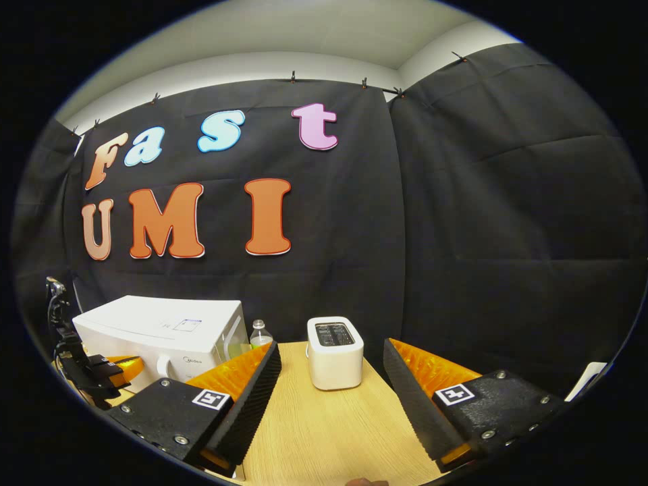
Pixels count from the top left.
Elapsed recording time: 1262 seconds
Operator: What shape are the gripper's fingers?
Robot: Triangular, like wedges
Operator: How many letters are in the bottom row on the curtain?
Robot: Three
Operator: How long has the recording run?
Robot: 1262 seconds
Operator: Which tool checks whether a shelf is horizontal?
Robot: A spirit level
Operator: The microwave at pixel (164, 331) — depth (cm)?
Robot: The microwave at pixel (164, 331) has a depth from the camera of 30.6 cm.
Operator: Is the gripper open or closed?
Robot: The gripper is open.
